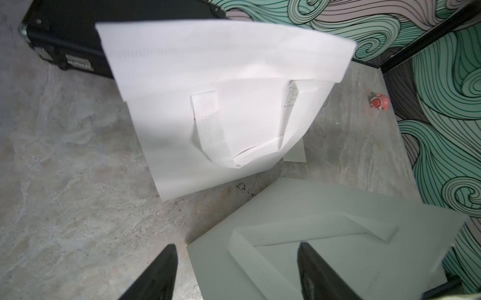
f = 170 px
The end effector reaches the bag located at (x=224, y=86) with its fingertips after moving 0.012 metres to the left, 0.069 metres up and 0.102 metres forward.
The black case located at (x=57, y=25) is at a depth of 0.259 metres.
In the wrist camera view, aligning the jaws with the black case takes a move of 0.276 metres to the left and 0.135 metres up.
